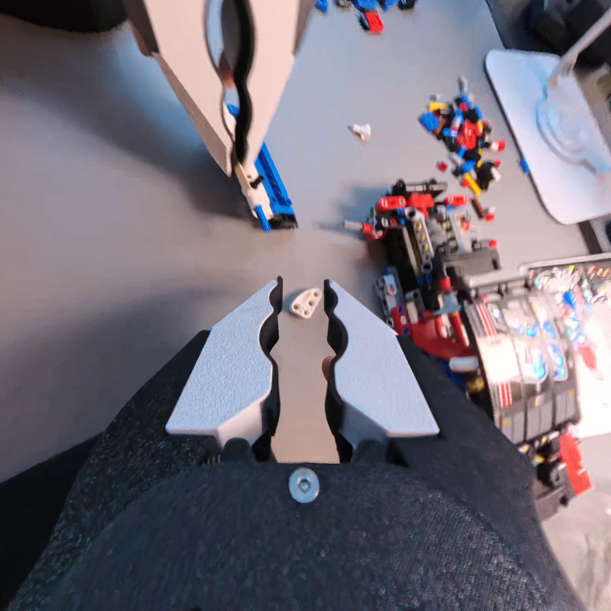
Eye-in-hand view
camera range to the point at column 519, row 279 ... 16cm
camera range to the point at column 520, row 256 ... 26cm
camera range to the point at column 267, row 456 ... 16cm
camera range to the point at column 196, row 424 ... 6cm
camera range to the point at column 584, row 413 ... 23cm
